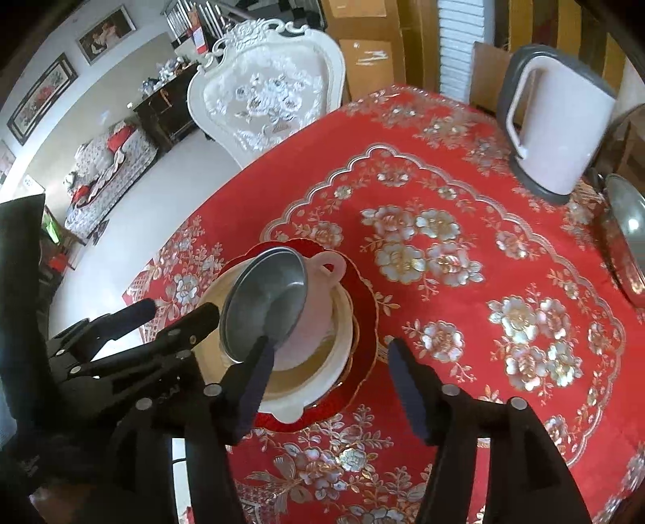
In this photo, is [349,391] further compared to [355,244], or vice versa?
[355,244]

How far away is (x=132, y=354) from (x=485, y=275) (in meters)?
0.335

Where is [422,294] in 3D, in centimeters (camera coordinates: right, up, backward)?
(10.6, -1.9, -26.9)

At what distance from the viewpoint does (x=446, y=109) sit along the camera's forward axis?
1.395 ft

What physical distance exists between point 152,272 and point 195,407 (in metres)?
0.431

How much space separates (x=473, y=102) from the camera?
64.4cm

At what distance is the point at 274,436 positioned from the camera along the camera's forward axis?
0.760 feet

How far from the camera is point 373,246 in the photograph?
1.010ft

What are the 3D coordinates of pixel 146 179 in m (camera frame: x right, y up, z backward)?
(-2.158, 1.162, -2.189)

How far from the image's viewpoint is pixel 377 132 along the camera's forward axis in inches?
16.30

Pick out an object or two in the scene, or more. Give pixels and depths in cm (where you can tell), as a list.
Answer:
- cream plate (342, 323): 18.9 cm
- small pink handle (330, 266)
- bowl (266, 306): 23.7 cm
- white kettle (560, 121)

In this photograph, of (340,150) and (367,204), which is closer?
(367,204)

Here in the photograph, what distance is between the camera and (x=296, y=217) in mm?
353

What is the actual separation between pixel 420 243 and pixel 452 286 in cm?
6.9

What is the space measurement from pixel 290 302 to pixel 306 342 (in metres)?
0.065

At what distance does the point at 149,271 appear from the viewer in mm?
382

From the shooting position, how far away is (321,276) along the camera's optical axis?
7.30 inches

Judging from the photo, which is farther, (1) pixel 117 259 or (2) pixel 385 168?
(1) pixel 117 259
